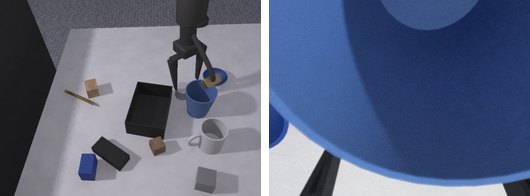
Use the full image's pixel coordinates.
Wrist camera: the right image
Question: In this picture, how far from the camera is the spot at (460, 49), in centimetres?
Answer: Around 10.6 cm.

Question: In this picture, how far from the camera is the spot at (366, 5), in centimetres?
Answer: Around 10.1 cm.

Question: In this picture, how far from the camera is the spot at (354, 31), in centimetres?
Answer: Around 8.6 cm.

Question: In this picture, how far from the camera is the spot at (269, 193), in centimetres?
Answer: Around 23.2 cm.

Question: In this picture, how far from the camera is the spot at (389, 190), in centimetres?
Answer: Around 22.0 cm.

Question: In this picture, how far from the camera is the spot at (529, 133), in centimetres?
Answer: Around 6.3 cm.

